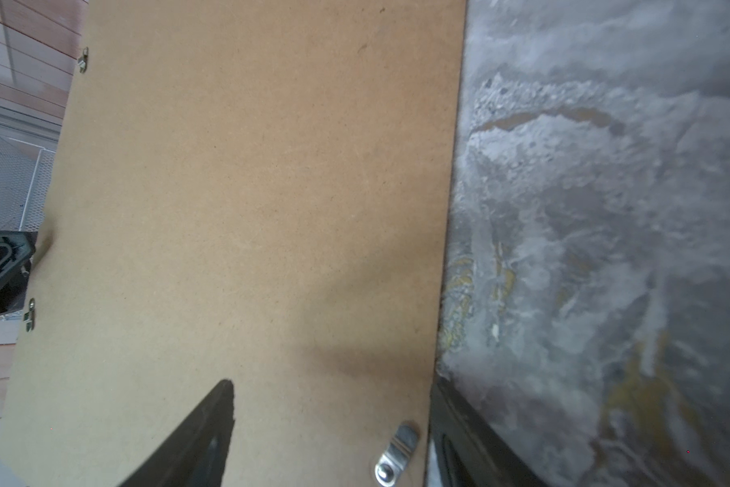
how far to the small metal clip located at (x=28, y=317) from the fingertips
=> 391 mm
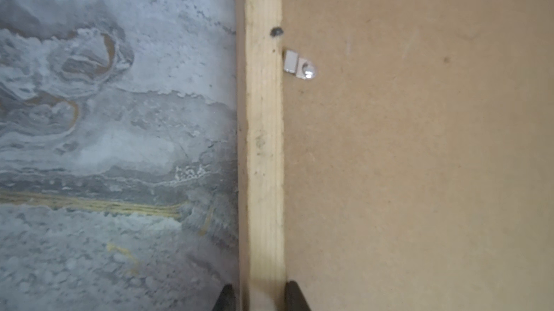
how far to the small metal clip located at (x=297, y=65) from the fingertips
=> 92 mm
